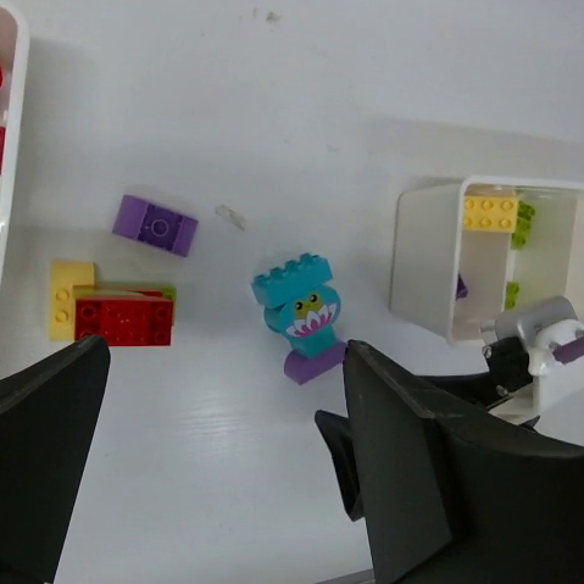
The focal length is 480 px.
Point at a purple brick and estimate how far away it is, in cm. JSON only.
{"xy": [143, 221], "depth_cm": 36.2}
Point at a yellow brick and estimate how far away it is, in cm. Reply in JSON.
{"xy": [487, 212], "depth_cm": 43.4}
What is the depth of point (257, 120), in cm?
40.4
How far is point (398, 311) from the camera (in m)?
0.469
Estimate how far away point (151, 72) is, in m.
0.368
